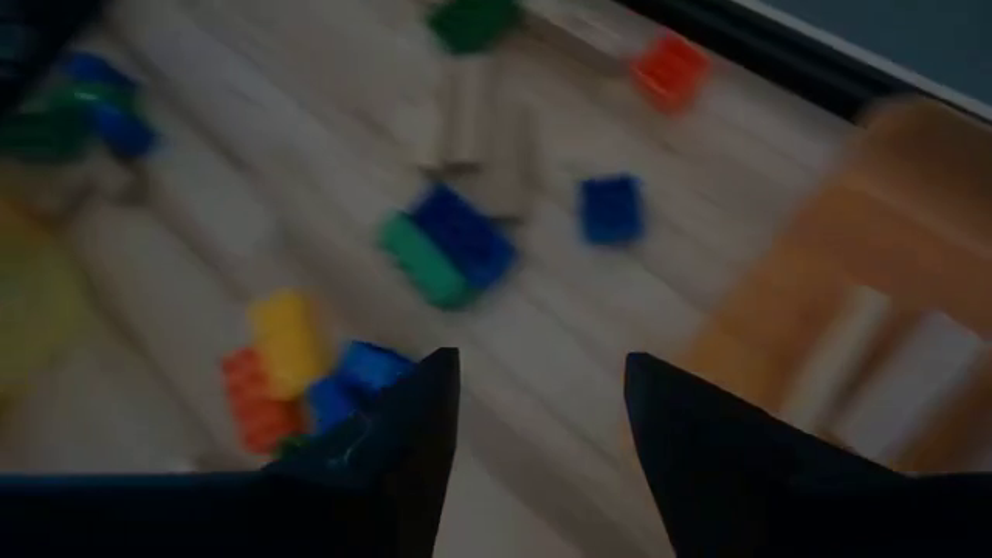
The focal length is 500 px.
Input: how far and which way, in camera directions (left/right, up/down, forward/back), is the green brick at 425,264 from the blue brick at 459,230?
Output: 19 millimetres left, 20 millimetres down, 6 millimetres back.
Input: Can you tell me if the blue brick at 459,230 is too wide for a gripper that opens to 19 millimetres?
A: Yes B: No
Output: A
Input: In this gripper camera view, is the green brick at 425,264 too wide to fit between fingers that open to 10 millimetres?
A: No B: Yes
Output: B
